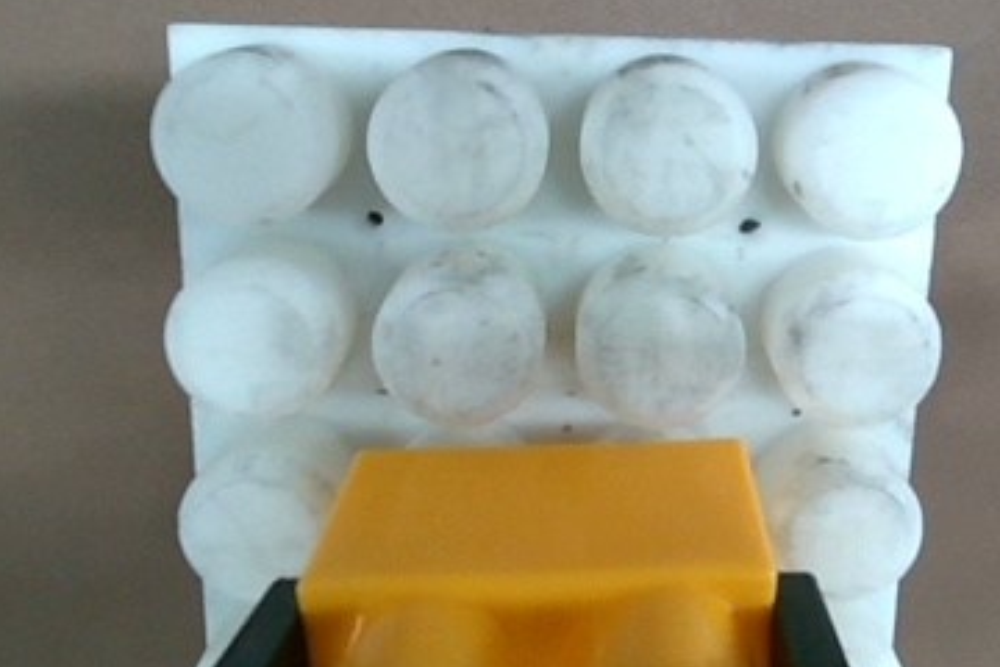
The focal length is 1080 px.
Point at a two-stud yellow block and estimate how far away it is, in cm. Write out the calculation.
Location: (554, 607)
Opposite edges: (311, 658), (766, 644)
Size in the image = sqrt((766 - 311)^2 + (658 - 644)^2) = 455 px
Actual size ≈ 5.9 cm
Distance from the camera = focal length * actual size / size in the image = 1080 * 5.9 / 455 = 14.0 cm
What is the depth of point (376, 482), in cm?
16.3
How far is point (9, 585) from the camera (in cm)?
19.8
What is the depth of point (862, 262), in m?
0.175
